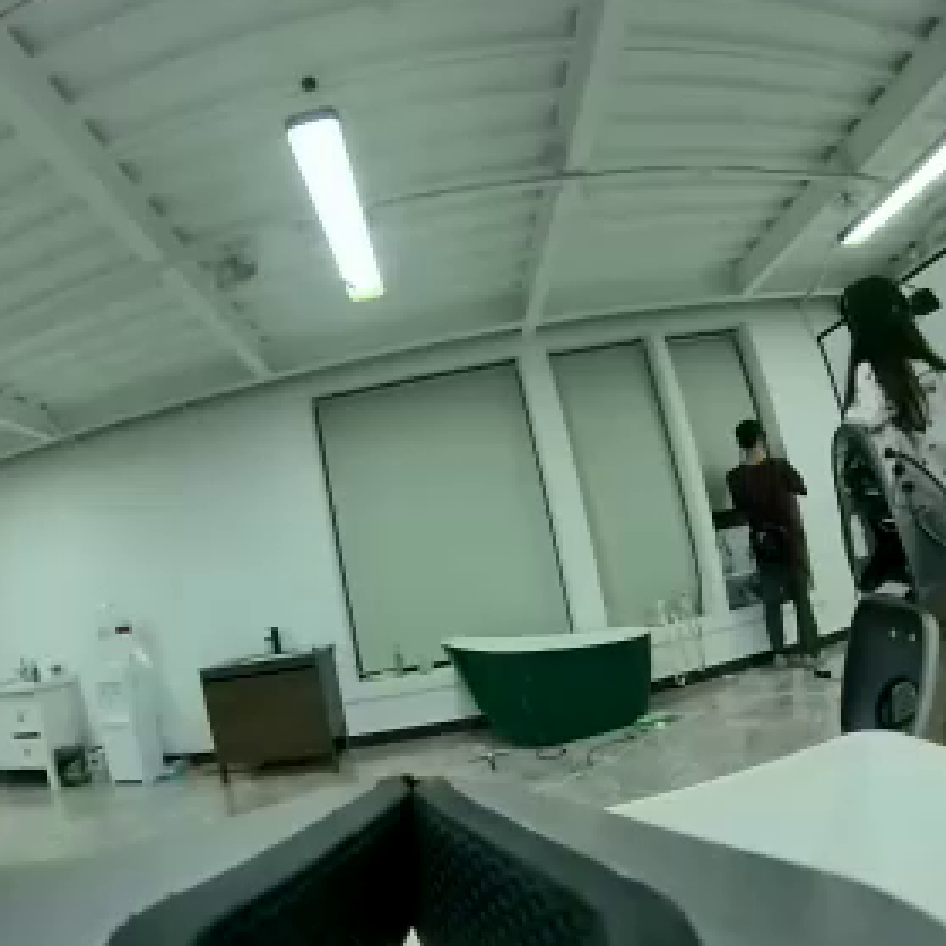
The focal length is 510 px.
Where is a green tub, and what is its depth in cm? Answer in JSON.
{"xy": [554, 683], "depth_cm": 319.5}
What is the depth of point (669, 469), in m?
4.161
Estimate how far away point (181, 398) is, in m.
4.411
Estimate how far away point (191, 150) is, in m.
2.297
